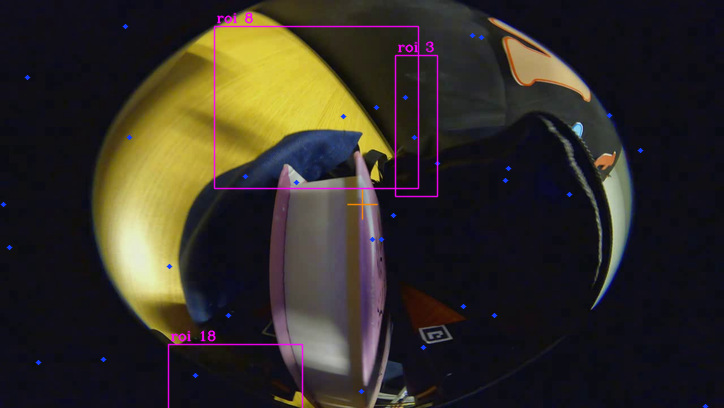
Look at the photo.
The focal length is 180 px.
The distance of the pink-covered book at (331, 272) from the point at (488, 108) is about 42.4 cm.
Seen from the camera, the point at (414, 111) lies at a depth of 32.7 cm.
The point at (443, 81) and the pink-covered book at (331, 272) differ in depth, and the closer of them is the pink-covered book at (331, 272).
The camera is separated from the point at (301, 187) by 6.0 cm.
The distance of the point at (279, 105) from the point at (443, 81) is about 28.5 cm.
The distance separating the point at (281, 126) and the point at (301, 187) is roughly 13.8 cm.
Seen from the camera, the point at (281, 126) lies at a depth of 15.2 cm.
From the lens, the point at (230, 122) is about 10.0 cm away.
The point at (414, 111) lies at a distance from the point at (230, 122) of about 35.3 cm.
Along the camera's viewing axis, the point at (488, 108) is 25.1 cm out.
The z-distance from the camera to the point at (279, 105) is 14.6 cm.
